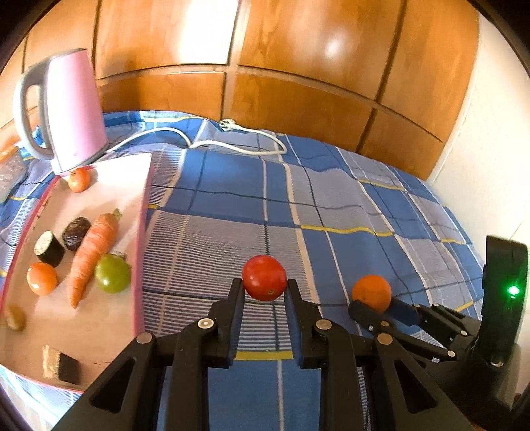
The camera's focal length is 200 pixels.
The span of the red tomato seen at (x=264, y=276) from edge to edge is 2.5 cm.
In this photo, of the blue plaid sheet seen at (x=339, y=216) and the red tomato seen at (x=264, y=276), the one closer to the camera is the red tomato.
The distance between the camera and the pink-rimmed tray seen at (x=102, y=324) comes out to 11.5 cm.
